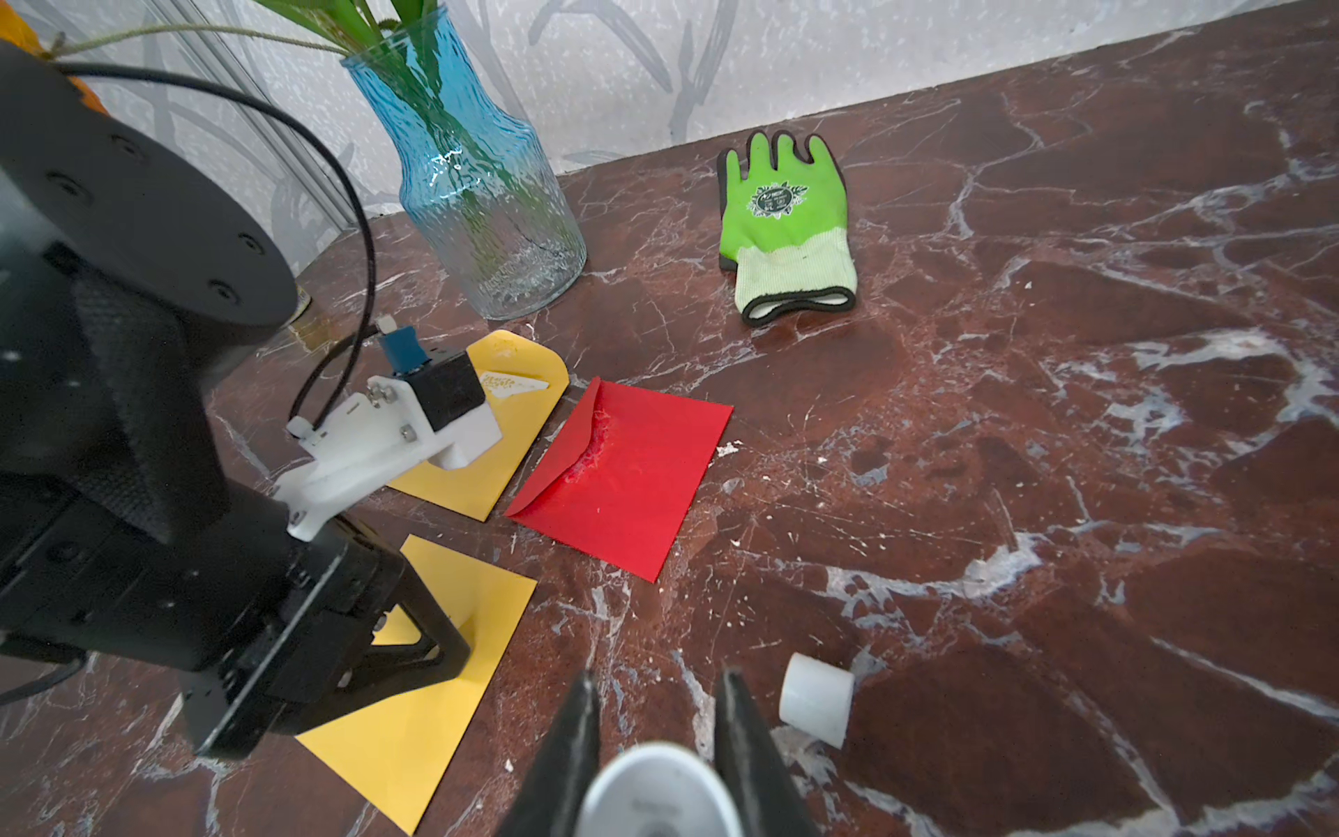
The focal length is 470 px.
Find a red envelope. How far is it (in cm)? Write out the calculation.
Position in the image: (607, 495)
Opposite edges: (579, 549), (651, 391)
Size in pixels = √((651 − 579)² + (549 − 391)²) = 174 px
True size ≈ 10.8 cm
Depth = focal length × true size ÷ size in pixels = 470 × 10.8 ÷ 174 = 29.2 cm
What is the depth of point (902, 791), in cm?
16.4
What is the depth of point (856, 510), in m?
0.227
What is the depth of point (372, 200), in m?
0.773
